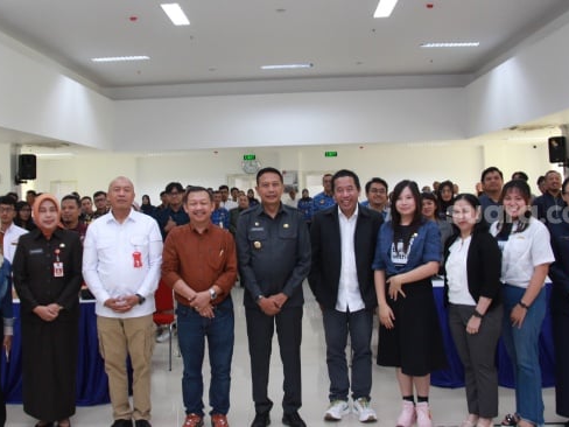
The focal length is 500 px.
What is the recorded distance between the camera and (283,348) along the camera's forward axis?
316 cm

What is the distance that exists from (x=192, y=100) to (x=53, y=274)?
9.35m

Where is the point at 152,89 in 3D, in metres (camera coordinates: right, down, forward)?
(-3.22, -3.03, 12.04)

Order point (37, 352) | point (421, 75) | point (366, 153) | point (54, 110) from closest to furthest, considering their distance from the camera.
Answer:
point (37, 352), point (54, 110), point (421, 75), point (366, 153)

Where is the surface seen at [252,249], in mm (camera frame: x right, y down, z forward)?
(-204, 224, 3156)

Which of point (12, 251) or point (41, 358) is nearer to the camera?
point (41, 358)

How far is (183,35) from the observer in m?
8.62

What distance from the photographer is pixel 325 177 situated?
6754 millimetres

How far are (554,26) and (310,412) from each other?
832 centimetres

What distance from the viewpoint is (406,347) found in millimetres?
3083

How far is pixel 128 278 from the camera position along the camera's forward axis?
3.02m

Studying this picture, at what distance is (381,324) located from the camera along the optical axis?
3220 millimetres

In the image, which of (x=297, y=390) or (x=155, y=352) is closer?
(x=297, y=390)

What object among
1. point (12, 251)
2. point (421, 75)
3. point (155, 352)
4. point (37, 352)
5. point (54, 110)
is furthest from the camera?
point (421, 75)

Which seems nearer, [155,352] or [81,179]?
[155,352]

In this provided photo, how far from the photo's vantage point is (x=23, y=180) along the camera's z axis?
32.6 ft

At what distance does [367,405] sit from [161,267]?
1624 millimetres

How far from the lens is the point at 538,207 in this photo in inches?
213

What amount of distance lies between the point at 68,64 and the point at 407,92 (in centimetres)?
756

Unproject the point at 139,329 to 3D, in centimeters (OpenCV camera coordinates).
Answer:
(-90, 72, 306)

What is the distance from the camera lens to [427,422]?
3134mm

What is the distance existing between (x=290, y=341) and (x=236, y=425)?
0.69 m

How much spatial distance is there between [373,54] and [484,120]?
9.00 feet
